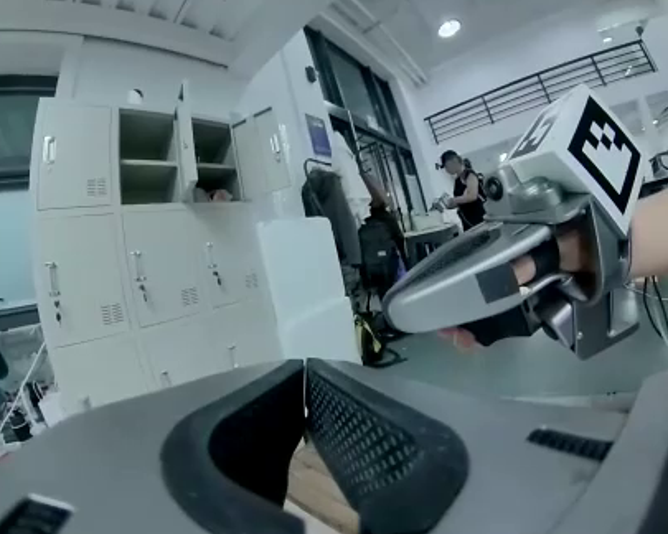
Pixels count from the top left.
<question>i need the depth for the spot at (141, 266)
Use a full sentence.</question>
<answer>The spot at (141, 266) lies at roughly 749 mm from the camera.</answer>
<question>Give a pixel on any lockers, and its distance along the optical axis in millimeters.</question>
<answer>(132, 264), 725 mm</answer>
<question>How far from the camera would you say the spot at (96, 104) is? Use a full sentence.</question>
<answer>The photo places the spot at (96, 104) at a depth of 588 mm.</answer>
